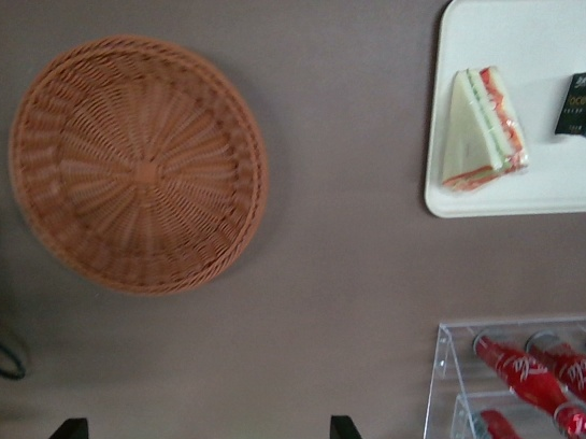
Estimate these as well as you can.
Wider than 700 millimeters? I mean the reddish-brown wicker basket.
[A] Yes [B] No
[B] No
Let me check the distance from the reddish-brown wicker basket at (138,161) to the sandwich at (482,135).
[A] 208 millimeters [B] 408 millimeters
[B] 408 millimeters
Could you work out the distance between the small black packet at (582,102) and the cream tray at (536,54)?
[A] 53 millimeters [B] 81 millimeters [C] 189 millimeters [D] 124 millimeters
[B] 81 millimeters
